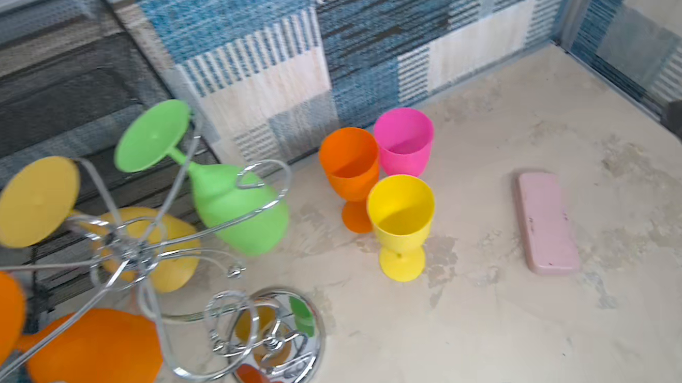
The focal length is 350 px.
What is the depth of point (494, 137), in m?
0.675
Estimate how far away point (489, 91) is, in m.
0.734
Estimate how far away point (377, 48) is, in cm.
61.6
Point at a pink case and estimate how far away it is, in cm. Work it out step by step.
Position in the image: (549, 244)
Edges: (531, 172), (556, 274)
Size in pixels = sqrt((556 - 531)^2 + (274 - 172)^2) = 105 px
True size: about 16.6 cm
Distance = focal length * true size / size in pixels = 350 * 16.6 / 105 = 55.3 cm
